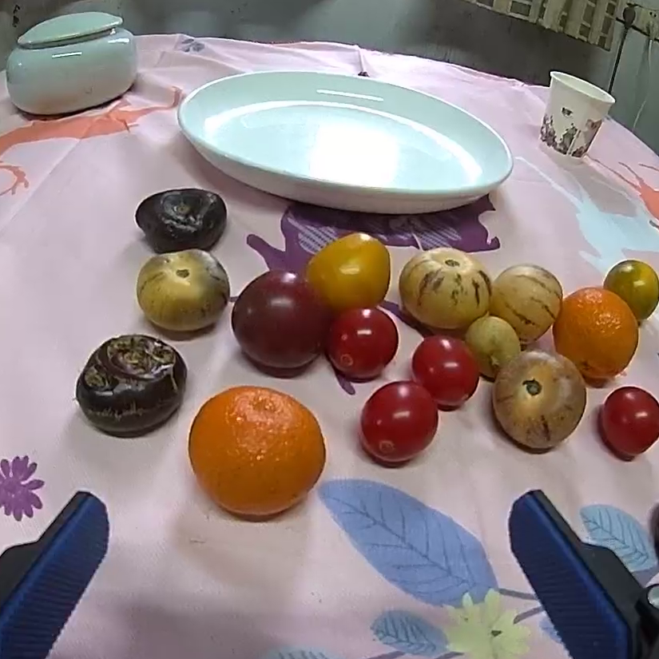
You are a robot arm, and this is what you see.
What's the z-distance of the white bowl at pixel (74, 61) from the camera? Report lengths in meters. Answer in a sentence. The depth of the white bowl at pixel (74, 61) is 0.354 m.
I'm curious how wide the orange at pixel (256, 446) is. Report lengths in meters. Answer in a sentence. For the orange at pixel (256, 446), the width is 0.044 m.
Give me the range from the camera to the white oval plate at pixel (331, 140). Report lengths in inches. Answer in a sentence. From the viewpoint of this photo, the white oval plate at pixel (331, 140) is 14.5 in away.
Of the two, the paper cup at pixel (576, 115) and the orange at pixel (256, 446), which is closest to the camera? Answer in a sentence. Of the paper cup at pixel (576, 115) and the orange at pixel (256, 446), the lower depth value goes to the orange.
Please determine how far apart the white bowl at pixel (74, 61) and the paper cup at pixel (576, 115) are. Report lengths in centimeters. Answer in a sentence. Between the white bowl at pixel (74, 61) and the paper cup at pixel (576, 115), the distance is 47.8 cm.
